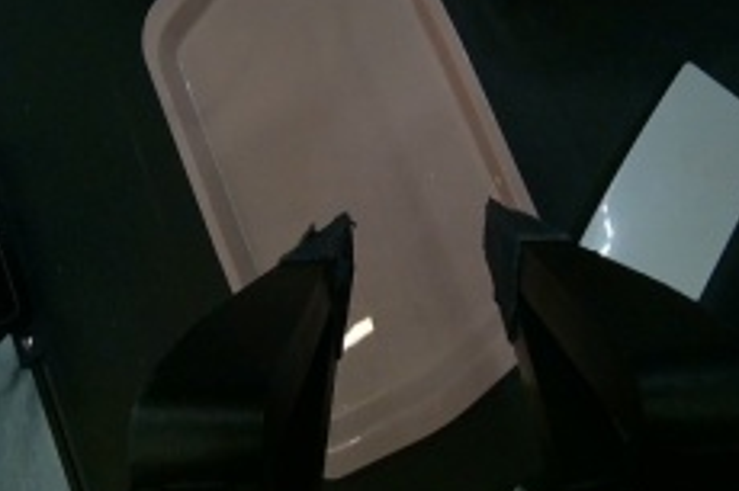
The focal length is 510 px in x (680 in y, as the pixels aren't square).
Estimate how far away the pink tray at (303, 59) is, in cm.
25.9
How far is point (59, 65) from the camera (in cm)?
30.9
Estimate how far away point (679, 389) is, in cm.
7.1
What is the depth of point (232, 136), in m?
0.28
